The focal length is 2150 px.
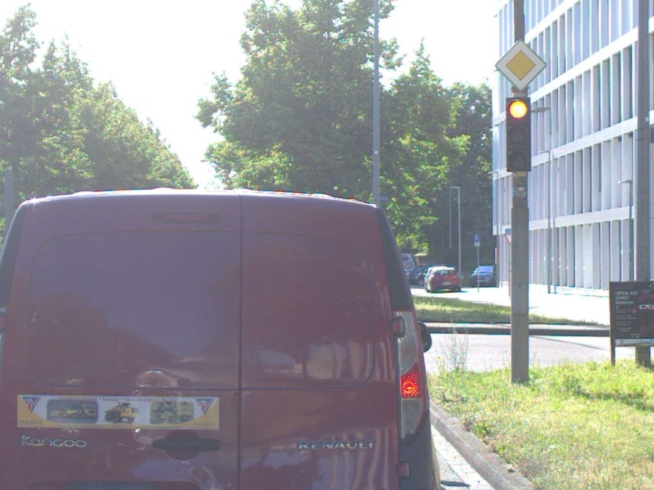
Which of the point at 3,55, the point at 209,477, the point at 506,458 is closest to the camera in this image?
the point at 209,477

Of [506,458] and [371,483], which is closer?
[371,483]

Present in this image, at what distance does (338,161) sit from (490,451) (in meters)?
49.7

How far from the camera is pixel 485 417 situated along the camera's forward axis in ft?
61.2

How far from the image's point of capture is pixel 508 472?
49.0 ft

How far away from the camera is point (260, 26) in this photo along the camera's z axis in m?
69.9

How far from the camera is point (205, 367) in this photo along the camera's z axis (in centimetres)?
745

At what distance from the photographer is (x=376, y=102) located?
217 ft

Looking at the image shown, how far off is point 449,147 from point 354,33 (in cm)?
519

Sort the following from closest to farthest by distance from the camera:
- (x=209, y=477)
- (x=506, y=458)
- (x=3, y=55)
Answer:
(x=209, y=477) → (x=506, y=458) → (x=3, y=55)

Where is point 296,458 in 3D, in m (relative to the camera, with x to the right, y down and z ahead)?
(-0.10, 0.73, 7.43)

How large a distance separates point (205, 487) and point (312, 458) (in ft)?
1.26

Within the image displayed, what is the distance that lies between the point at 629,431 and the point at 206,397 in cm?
1016

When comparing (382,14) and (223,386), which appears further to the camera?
(382,14)

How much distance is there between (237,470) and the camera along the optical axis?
296 inches

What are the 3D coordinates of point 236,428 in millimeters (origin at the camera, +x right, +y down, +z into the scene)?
(-315, 630, 7442)

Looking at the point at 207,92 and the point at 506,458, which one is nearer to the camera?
the point at 506,458

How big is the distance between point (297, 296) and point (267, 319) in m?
0.13

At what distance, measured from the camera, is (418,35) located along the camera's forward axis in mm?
69599

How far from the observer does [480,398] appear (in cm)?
2118

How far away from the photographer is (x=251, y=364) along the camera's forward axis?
7442 mm

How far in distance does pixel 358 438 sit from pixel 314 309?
1.56ft

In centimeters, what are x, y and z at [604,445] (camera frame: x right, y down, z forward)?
(205, 148, 1594)
